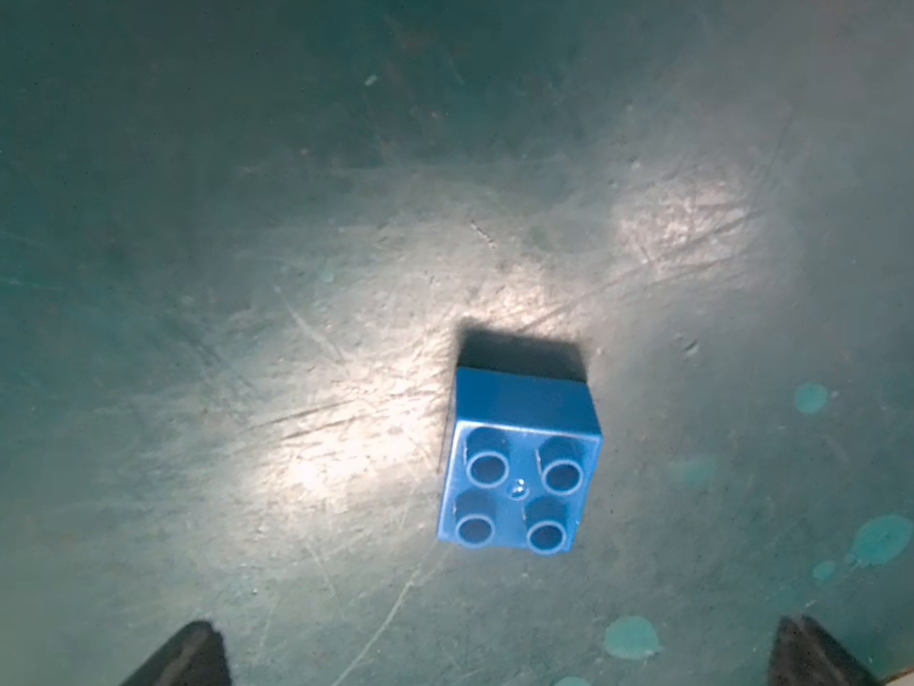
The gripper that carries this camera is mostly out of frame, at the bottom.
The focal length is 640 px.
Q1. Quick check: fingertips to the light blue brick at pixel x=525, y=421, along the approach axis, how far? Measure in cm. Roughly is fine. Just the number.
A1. 5

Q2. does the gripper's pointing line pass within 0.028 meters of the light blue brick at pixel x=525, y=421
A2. yes

